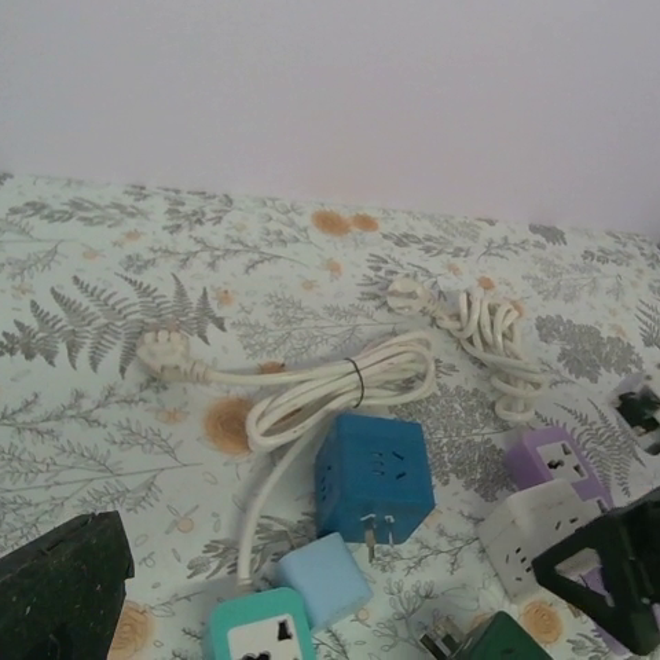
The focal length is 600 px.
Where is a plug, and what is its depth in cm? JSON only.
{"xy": [260, 631], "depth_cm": 29.9}
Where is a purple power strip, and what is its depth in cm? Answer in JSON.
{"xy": [547, 457], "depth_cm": 45.1}
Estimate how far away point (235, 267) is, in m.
0.513
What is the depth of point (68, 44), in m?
0.434
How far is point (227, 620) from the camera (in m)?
0.297
